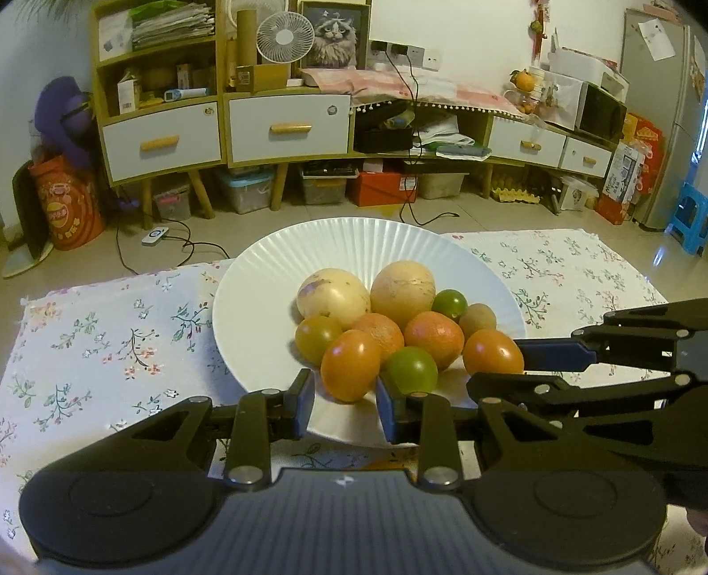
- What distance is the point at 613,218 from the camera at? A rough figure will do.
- It's about 1.41 m away.
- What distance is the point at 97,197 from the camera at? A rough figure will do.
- It's about 0.89 m away.
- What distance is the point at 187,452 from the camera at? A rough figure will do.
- It's about 0.06 m away.
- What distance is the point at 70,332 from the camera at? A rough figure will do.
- It's about 0.21 m away.
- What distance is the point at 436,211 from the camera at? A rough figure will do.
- It's about 1.16 m away.
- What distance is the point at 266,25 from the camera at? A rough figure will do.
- It's about 0.76 m away.
